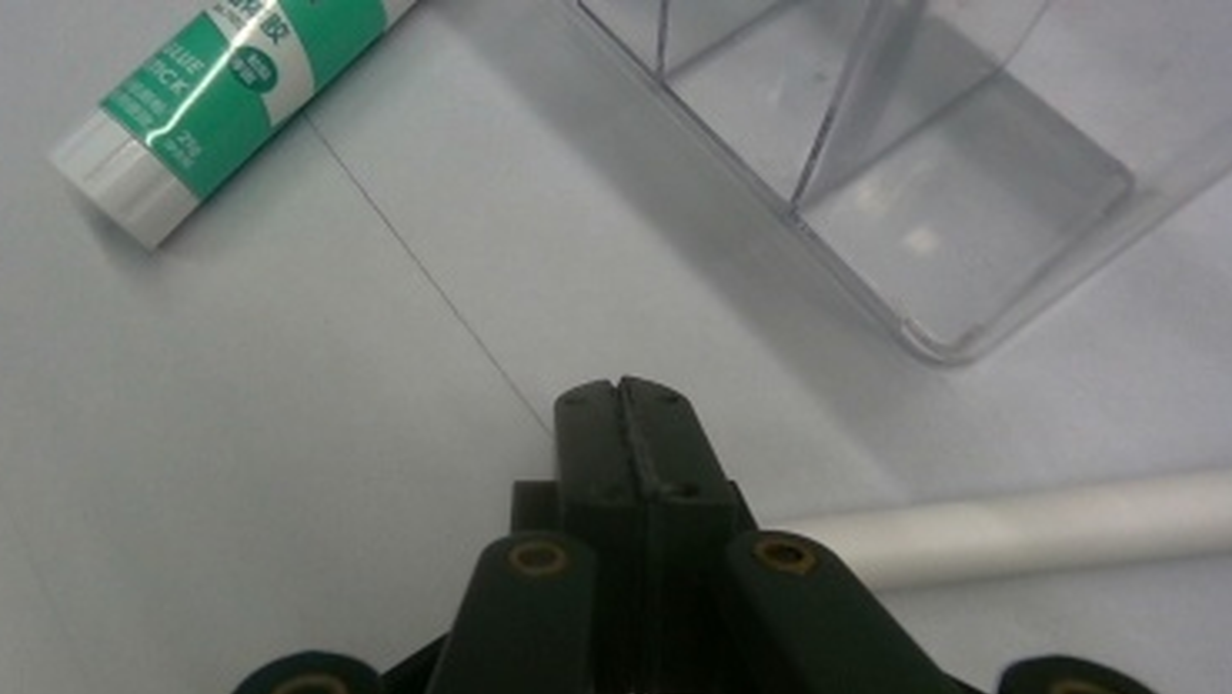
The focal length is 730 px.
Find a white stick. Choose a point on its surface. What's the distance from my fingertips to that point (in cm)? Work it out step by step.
Where the fingertips would meet: pixel (606, 441), depth ≈ 11.2 cm
White stick: pixel (1050, 522), depth ≈ 11.3 cm
Forward = object depth - fingertip depth = 11.3 - 11.2 = 0.1 cm
Right of the fingertips ≈ 7.0 cm
Down from the fingertips ≈ 1.3 cm
Distance = sqrt(forward^2 + right^2 + down^2) = sqrt(0.1^2 + 7.0^2 + 1.3^2) = 7.1 cm
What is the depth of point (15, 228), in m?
0.159
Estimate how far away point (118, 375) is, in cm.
14.5
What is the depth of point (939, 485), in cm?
12.6
